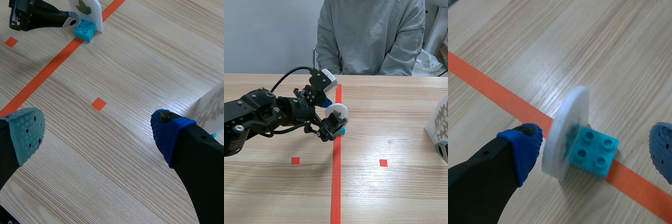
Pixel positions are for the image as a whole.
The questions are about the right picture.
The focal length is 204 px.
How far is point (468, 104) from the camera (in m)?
0.23
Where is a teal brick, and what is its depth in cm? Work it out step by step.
Position in the image: (594, 150)
Edge pixels: (581, 169), (596, 131)
Apparent size = √((596 - 581)² + (169 - 131)²) = 41 px
Physical size ≈ 3.5 cm
Distance = focal length · physical size / apparent size = 204 · 3.5 / 41 = 17.4 cm
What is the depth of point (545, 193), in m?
0.18
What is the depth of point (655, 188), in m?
0.17
